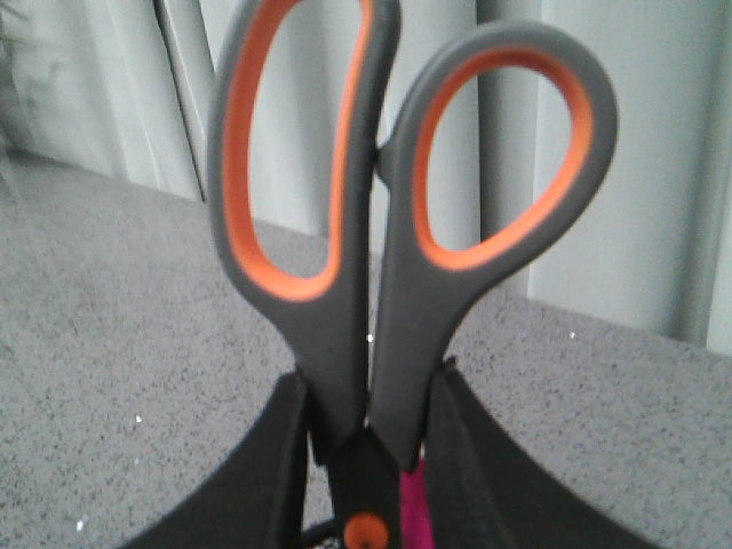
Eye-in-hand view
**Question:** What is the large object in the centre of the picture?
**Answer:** A pair of scissors

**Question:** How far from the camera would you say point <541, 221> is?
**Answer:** 10.1 cm.

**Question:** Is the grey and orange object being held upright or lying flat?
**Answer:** Upright

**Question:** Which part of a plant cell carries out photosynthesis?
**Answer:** The chloroplast

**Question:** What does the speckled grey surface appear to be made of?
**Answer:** Stone or a stone-like material

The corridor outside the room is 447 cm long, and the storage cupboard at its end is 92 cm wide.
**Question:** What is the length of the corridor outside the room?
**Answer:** The corridor outside the room is 447 cm long.

